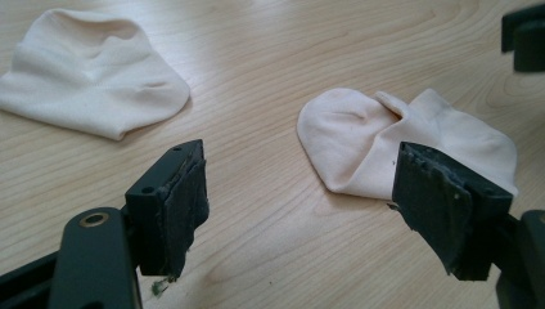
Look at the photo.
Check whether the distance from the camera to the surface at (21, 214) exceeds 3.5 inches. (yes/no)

Yes.

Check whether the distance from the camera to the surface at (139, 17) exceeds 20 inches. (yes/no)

No.

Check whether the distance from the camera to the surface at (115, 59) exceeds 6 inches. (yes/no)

Yes.

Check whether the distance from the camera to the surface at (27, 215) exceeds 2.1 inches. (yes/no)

Yes.

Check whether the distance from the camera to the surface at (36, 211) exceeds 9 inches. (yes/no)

No.

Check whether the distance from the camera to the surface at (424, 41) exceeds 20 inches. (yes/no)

No.

